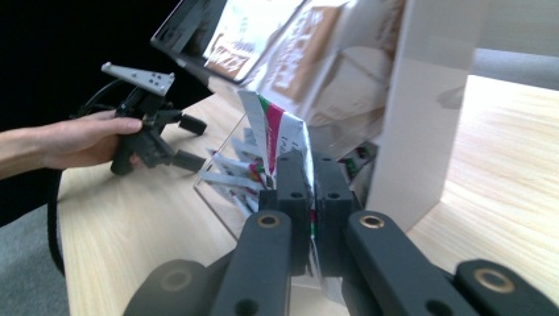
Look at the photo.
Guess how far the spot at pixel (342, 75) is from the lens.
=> 0.14 meters
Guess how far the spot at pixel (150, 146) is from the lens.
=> 0.36 meters
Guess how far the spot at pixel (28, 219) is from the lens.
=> 1.51 meters
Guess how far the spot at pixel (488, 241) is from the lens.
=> 0.24 meters
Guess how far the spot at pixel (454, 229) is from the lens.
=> 0.26 meters
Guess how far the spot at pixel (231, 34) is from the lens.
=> 0.18 meters
